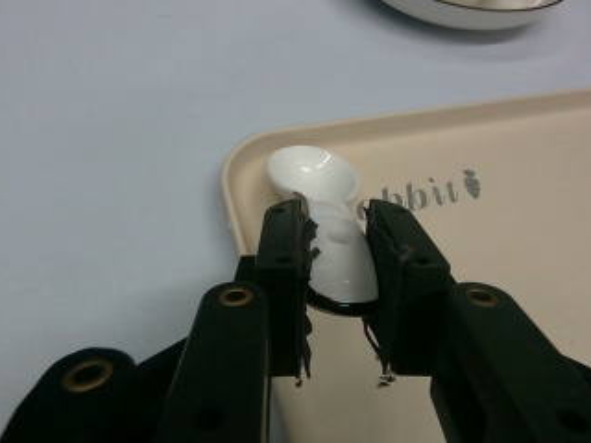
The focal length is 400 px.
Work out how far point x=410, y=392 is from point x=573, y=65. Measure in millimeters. approximately 290 mm
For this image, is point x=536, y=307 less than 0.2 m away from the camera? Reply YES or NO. YES
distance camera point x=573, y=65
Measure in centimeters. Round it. approximately 30 cm
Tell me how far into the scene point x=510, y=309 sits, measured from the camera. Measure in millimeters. approximately 69 mm
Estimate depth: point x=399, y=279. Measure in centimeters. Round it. approximately 8 cm
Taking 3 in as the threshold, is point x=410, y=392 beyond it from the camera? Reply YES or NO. YES
